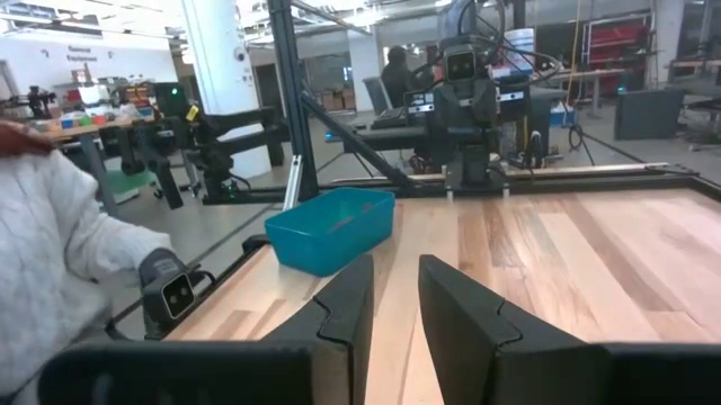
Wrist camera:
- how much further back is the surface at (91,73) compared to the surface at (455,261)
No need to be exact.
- 12 ft.
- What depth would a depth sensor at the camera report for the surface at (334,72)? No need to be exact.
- 14 ft.
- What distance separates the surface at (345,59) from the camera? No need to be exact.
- 14 ft.
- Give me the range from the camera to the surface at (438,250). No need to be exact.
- 2 ft.
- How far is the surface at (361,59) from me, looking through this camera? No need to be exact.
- 14 ft.
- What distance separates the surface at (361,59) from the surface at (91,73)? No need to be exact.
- 10 ft.
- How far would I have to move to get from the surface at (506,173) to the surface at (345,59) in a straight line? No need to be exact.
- 12 ft.
